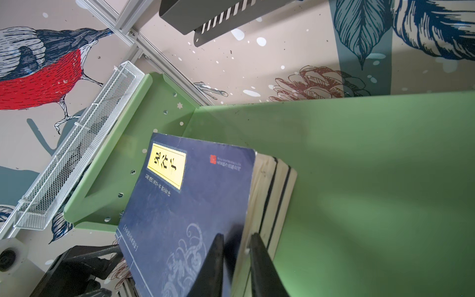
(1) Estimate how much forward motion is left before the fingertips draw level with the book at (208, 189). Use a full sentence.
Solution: The fingertips would draw level with the book at (208, 189) after a forward move of 3.2 cm.
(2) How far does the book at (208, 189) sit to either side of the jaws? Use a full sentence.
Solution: Measured left/right from the fingertips, the book at (208, 189) sits 1.8 cm left.
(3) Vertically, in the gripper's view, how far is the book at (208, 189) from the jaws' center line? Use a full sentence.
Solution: In the tool frame, the up-or-down offset from the tool line to the book at (208, 189) is 0.8 cm up.
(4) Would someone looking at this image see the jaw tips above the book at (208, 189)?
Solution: No.
